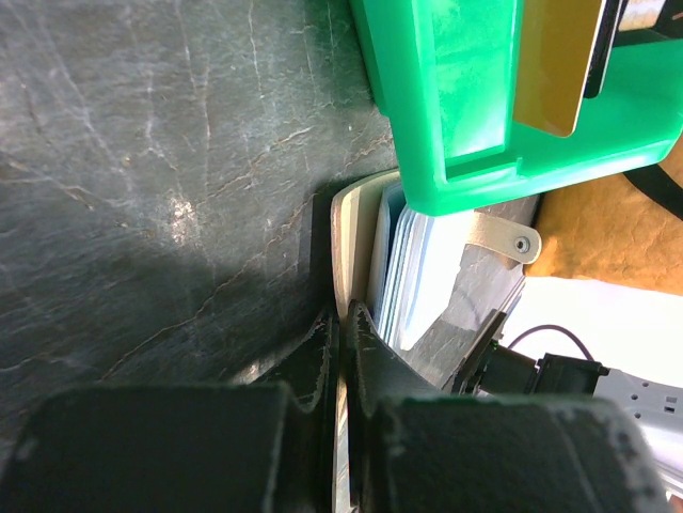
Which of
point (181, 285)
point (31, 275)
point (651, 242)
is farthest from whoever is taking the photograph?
point (651, 242)

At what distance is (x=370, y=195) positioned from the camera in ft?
0.456

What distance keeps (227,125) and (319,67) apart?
3.2 cm

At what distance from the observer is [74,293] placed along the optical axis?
0.232ft

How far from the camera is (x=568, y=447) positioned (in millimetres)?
31

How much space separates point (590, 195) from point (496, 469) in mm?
544

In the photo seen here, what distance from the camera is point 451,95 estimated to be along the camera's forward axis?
0.092 metres

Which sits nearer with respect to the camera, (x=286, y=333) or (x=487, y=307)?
(x=286, y=333)

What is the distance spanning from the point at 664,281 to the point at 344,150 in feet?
1.809

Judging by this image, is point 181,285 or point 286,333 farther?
point 286,333

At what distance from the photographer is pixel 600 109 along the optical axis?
0.109 meters

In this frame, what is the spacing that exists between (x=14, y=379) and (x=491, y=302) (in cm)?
49.0

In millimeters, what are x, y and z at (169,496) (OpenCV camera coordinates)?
(-12, 16, 29)

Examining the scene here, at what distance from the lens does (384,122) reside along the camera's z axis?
5.50 inches

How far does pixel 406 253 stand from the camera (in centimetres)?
15.0

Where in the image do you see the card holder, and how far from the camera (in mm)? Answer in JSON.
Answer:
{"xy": [350, 246], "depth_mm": 135}

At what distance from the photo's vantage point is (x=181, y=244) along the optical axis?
0.086 meters

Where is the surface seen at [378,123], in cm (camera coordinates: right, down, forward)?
(1.0, -4.4, 13.7)
